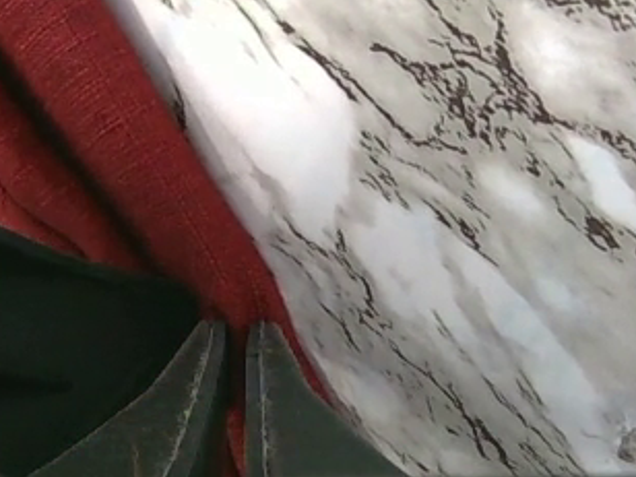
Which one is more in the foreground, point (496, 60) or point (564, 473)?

Point (496, 60).

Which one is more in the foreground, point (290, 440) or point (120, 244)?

Point (290, 440).

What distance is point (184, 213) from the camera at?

145 mm.

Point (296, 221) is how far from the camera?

140 mm.

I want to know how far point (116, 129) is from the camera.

142 mm.

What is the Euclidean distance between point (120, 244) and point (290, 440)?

77 mm.

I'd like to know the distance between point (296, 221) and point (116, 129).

36 mm.

